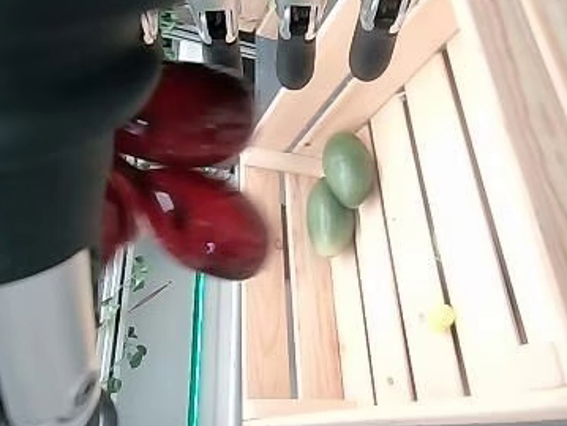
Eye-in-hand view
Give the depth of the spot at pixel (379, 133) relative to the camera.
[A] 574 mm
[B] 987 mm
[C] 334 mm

[A] 574 mm

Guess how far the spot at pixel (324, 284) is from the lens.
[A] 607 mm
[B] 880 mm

[A] 607 mm

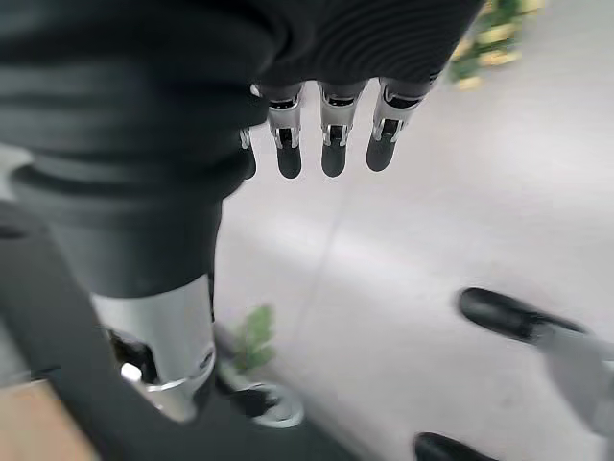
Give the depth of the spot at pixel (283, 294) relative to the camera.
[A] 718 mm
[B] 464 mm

[A] 718 mm

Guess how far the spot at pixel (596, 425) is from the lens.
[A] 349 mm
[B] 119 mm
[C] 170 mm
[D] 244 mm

[D] 244 mm

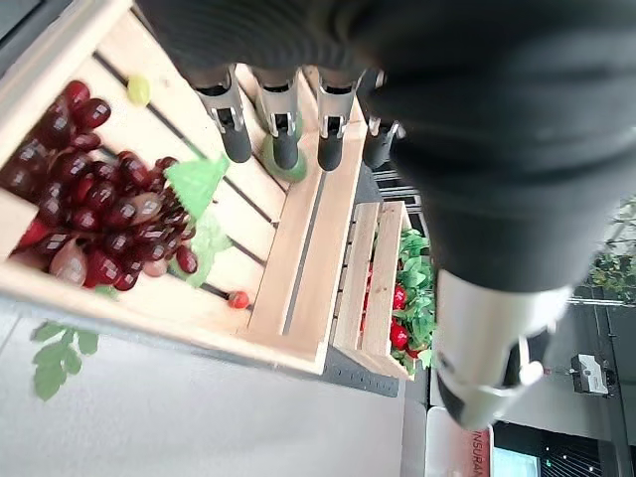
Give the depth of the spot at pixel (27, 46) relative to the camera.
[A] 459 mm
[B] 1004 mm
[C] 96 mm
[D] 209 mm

[D] 209 mm

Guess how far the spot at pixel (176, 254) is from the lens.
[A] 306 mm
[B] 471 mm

[A] 306 mm

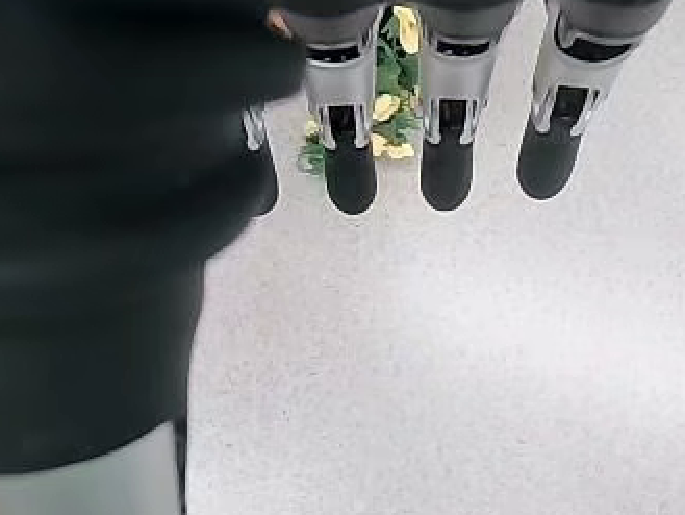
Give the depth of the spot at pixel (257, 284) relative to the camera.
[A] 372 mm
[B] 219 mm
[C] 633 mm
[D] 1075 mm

[C] 633 mm

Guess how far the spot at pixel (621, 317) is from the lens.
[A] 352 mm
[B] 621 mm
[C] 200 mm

[B] 621 mm

